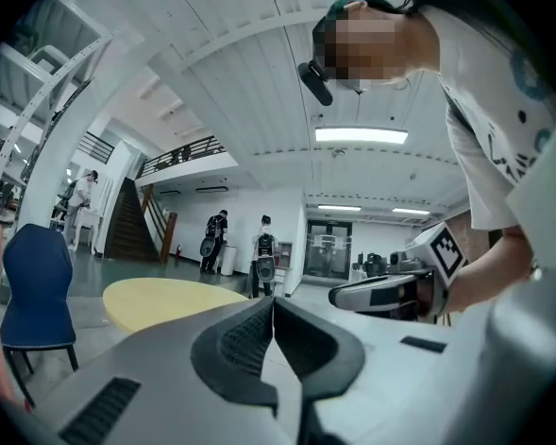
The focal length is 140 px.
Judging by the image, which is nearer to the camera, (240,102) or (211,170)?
(240,102)

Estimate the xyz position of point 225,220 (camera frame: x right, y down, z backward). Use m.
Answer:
(-1.275, -0.049, -3.269)

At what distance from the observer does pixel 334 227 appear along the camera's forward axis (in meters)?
5.75

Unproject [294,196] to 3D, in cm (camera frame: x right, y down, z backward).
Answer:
(45.8, -71.3, -375.2)

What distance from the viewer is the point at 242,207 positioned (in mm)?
4021

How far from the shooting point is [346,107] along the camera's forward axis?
4.931 feet

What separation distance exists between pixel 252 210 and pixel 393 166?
3550 millimetres

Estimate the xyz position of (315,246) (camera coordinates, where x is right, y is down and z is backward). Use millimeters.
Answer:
(1585, 984, -5775)

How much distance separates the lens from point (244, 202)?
404.6cm

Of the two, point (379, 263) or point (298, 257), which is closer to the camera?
point (379, 263)

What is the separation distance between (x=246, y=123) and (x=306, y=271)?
17.791 ft

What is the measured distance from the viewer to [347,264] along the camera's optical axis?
5.27 metres

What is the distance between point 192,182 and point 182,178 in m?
0.64

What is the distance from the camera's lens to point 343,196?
4.18 metres

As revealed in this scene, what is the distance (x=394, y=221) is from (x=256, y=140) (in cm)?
567.3

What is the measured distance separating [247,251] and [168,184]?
12.662 ft

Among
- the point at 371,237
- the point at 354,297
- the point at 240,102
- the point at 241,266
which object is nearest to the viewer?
the point at 354,297

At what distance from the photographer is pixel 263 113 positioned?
1835 millimetres

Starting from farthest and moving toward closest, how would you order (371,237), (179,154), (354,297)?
(371,237) → (179,154) → (354,297)

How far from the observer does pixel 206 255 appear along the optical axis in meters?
2.85

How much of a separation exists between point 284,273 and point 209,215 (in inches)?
117.78

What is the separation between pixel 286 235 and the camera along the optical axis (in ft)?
11.62

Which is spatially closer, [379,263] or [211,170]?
[379,263]
